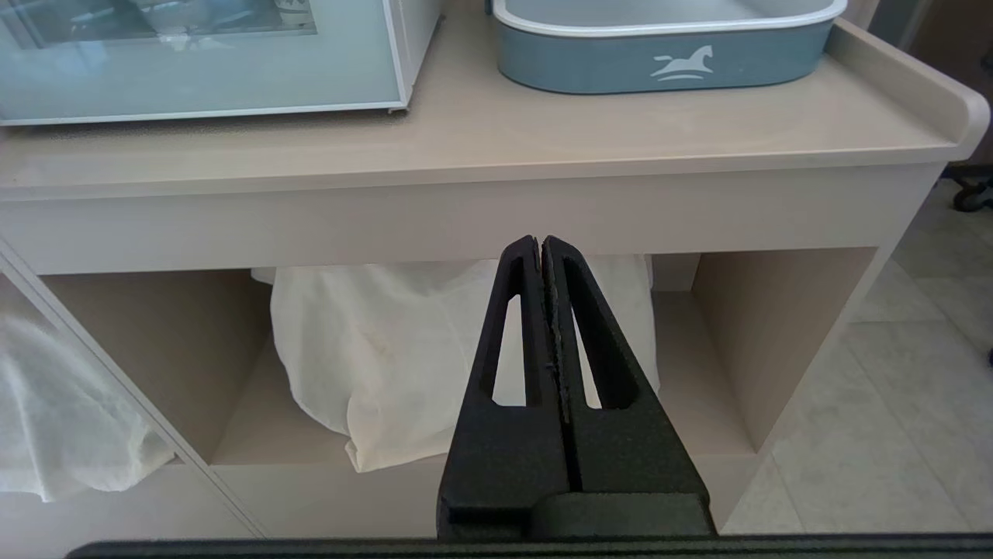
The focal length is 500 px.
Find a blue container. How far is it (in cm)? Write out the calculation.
Position in the image: (580, 45)
Endpoints: (500, 46), (823, 46)
Size in pixels = 823 - 500 = 323 px
Actual size ~ 31.0 cm
Depth = focal length * actual size / size in pixels = 500 * 31.0 / 323 = 48.0 cm
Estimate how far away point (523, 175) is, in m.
0.402
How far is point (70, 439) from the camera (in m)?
0.753
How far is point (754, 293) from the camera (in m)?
0.720
